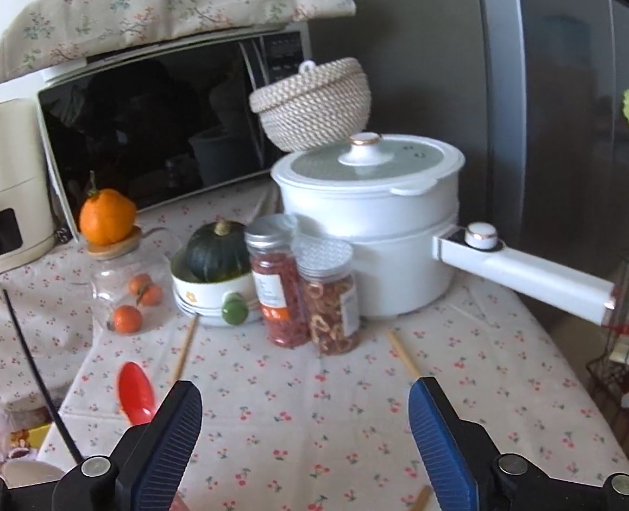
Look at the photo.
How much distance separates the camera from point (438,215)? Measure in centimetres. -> 44 centimetres
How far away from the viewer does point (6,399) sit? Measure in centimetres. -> 55 centimetres
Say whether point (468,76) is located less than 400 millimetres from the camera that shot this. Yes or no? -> No
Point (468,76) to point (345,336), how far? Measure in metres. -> 0.46 metres
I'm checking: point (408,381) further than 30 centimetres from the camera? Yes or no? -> Yes
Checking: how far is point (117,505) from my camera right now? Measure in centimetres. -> 5 centimetres
